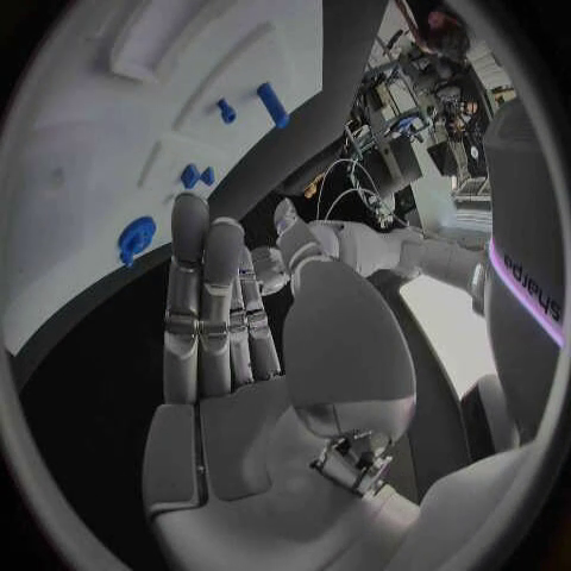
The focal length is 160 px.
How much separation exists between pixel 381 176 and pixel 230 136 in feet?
4.166

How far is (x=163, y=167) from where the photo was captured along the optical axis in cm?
12.8

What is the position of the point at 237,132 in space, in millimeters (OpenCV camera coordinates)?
(-62, -164, 174)

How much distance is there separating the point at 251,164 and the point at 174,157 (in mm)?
208

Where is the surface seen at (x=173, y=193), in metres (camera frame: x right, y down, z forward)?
(-0.156, -0.104, 0.182)

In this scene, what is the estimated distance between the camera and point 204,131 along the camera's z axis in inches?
5.09

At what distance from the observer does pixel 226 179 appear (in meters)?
0.288

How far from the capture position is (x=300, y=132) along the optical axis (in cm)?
30.2

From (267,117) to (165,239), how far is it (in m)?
0.276

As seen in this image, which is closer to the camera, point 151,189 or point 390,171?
point 151,189

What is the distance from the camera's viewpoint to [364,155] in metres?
1.037

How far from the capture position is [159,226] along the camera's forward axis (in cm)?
22.2

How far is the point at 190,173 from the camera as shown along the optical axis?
15.7 cm

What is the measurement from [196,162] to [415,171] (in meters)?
1.491

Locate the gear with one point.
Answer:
(137, 238)

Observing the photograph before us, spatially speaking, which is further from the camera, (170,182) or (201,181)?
(201,181)

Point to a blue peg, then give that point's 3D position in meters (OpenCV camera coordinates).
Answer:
[273, 105], at (-0.010, -0.145, 0.123)

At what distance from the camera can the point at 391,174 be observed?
914 millimetres

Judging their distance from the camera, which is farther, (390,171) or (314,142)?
(390,171)
